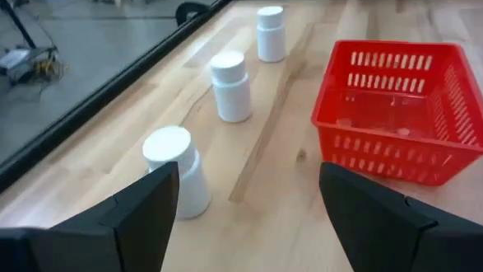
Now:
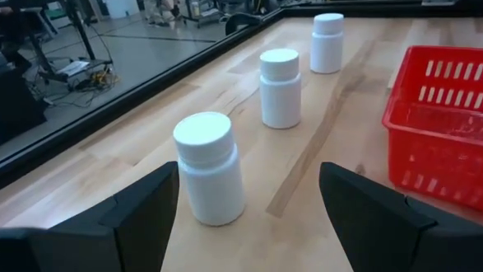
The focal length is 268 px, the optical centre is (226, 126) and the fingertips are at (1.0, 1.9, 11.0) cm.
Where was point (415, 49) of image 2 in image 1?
[340, 43]
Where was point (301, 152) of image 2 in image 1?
[254, 142]
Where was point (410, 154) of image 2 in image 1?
[335, 143]
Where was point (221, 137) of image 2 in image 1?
[184, 151]
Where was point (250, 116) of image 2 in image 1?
[208, 112]
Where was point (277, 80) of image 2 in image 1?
[228, 82]
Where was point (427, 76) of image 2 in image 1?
[352, 65]
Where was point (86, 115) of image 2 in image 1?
[50, 130]
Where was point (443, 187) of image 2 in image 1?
[363, 164]
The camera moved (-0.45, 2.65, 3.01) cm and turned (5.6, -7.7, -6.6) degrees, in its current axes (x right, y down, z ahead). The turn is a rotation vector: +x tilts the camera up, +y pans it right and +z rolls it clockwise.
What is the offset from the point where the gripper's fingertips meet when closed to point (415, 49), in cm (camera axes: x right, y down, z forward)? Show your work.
In image 1: (340, 43)
Lens distortion: small
Without the rotation = (340, 43) rotated by (-5.6, 7.7, 6.6) degrees = (390, 82)
Shift in y = 82 − 49 = 33 px
Pixels from centre = 82 − 126 = -44 px
Depth = (focal length × move down − pixels from centre × move ahead) ÷ shift = (268 × 2.65 − (-44) × 3.01) ÷ 33 = (710.2 − (-132.44)) ÷ 33 = 842.64 ÷ 33 = 25.5 cm
Right of the camera ≈ 18.3 cm
Down from the camera ≈ -7.5 cm
From the fingertips = (right, down, depth) − fingertips = (18.3, -7.5, 25.5) − (1.0, 1.9, 11.0) = (17.3, -9.4, 14.5) cm
Between the fingers? no
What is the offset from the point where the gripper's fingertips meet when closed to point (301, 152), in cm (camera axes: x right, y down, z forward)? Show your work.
In image 1: (254, 142)
Lens distortion: small
Without the rotation = (254, 142) rotated by (-5.6, 7.7, 6.6) degrees = (288, 175)
Shift in y = 175 − 152 = 23 px
Pixels from centre = 175 − 126 = 49 px
Depth = (focal length × move down − pixels from centre × move ahead) ÷ shift = (268 × 2.65 − 49 × 3.01) ÷ 23 = (710.2 − 147.49) ÷ 23 = 562.71 ÷ 23 = 24.5 cm
Right of the camera = (x − centre x) × depth ÷ focal length = (301 − 226) × 24.5 ÷ 268 = 6.9 cm
Down from the camera = (y − centre y) × depth ÷ focal length = (152 − 126) × 24.5 ÷ 268 = 2.4 cm
From the fingertips = (right, down, depth) − fingertips = (6.9, 2.4, 24.5) − (1.0, 1.9, 11.0) = (5.9, 0.5, 13.5) cm
Between the fingers? no
